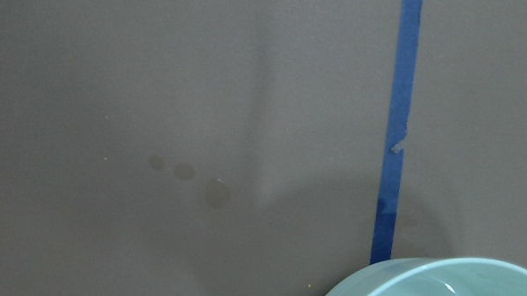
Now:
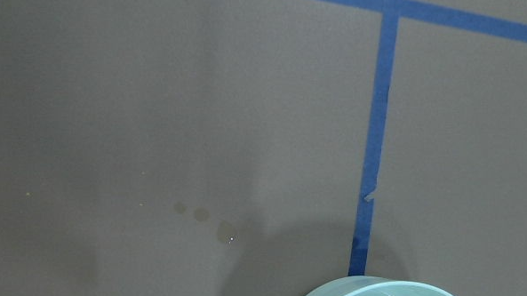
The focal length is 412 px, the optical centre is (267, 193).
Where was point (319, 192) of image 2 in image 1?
[334, 141]
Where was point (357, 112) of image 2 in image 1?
[381, 36]
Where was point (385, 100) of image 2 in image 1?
[416, 21]
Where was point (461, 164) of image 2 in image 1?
[512, 105]
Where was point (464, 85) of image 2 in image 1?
[515, 2]
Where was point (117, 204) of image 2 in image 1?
[75, 159]
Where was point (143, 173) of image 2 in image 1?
[107, 118]
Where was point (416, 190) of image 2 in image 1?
[456, 138]
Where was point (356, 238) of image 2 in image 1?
[382, 200]
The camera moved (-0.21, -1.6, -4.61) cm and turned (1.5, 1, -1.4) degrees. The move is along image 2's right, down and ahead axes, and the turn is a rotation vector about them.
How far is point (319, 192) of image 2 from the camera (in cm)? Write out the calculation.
Match in image 1: (334, 141)
Lens distortion: small
Corrected for the turn = (334, 141) rotated by (-1.5, -1, 1.4) degrees = (328, 154)
Disparity in y = 154 − 192 = -38 px
Pixels from centre = 154 − 193 = -39 px
Depth = (focal length × move down − pixels from centre × move ahead) ÷ disparity = (412 × (-1.6) − (-39) × (-4.61)) ÷ (-38) = (-659.2 − 179.79) ÷ (-38) = -838.99 ÷ (-38) = 22.1 cm
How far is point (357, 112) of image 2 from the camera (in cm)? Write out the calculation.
Match in image 1: (381, 36)
Lens distortion: small
Corrected for the turn = (381, 36) rotated by (-1.5, -1, 1.4) degrees = (376, 52)
Disparity in y = 52 − 112 = -60 px
Pixels from centre = 52 − 193 = -141 px
Depth = (focal length × move down − pixels from centre × move ahead) ÷ disparity = (412 × (-1.6) − (-141) × (-4.61)) ÷ (-60) = (-659.2 − 650.01) ÷ (-60) = -1309.21 ÷ (-60) = 21.8 cm
